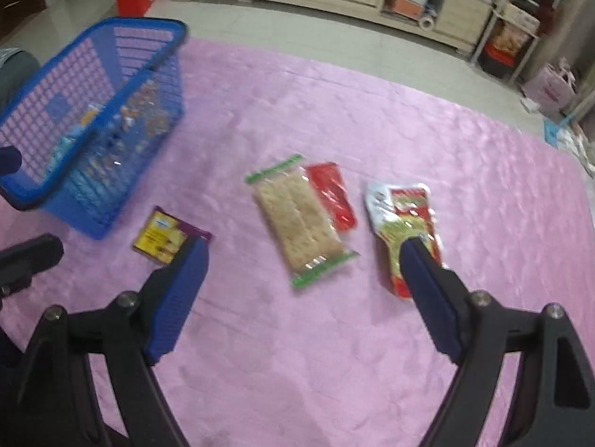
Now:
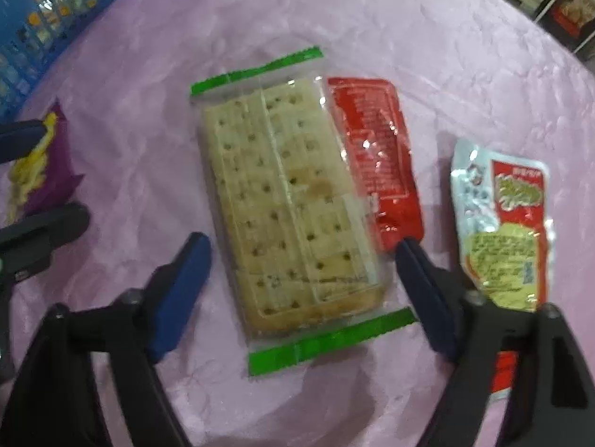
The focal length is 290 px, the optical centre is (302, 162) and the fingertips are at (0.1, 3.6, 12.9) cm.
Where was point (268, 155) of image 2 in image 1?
[288, 202]
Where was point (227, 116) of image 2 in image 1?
[267, 189]
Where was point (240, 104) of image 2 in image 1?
[271, 184]
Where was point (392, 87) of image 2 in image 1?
[336, 165]
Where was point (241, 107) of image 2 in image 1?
[272, 185]
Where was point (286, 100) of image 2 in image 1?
[291, 180]
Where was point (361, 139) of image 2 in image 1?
[324, 190]
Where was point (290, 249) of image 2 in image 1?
[302, 234]
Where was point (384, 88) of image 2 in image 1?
[332, 167]
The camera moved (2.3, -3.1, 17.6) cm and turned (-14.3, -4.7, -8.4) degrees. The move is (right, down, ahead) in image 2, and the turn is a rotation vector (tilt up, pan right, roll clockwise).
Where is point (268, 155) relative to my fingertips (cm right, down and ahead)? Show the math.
In image 1: (288, 202)
Lens distortion: small
Corrected for the turn = (288, 202) rotated by (14.3, 4.7, 8.4) degrees = (311, 129)
Shift in x = 311 - 268 = 43 px
Pixels from centre = 311 - 302 = 9 px
Depth = (focal length * move right - pixels from centre * move ahead) / shift = (290 * 2.3 - 9 * 17.6) / 43 = (667 - 158.4) / 43 = 508.6 / 43 = 11.8 cm
Right of the camera = (x - centre x) * depth / focal length = (268 - 302) * 11.8 / 290 = -1.4 cm
Down from the camera = (y - centre y) * depth / focal length = (155 - 162) * 11.8 / 290 = -0.3 cm
Offset = (right, down, depth) - fingertips = (-1.4, -0.3, 11.8) - (0.1, 3.6, 12.9) = (-1.5, -3.9, -1.1) cm
Would closing now pinch that exact spot? no
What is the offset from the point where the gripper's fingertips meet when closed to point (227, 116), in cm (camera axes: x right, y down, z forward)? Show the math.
In image 1: (267, 189)
Lens distortion: small
Corrected for the turn = (267, 189) rotated by (14.3, 4.7, 8.4) degrees = (293, 113)
Shift in x = 293 - 227 = 66 px
Pixels from centre = 293 - 302 = -9 px
Depth = (focal length * move right - pixels from centre * move ahead) / shift = (290 * 2.3 - (-9) * 17.6) / 66 = (667 - (-158.4)) / 66 = 825.4 / 66 = 12.5 cm
Right of the camera: about -3.4 cm
Down from the camera: about -2.0 cm
Offset = (right, down, depth) - fingertips = (-3.4, -2.0, 12.5) - (0.1, 3.6, 12.9) = (-3.5, -5.6, -0.4) cm
Would closing now pinch that exact spot? no
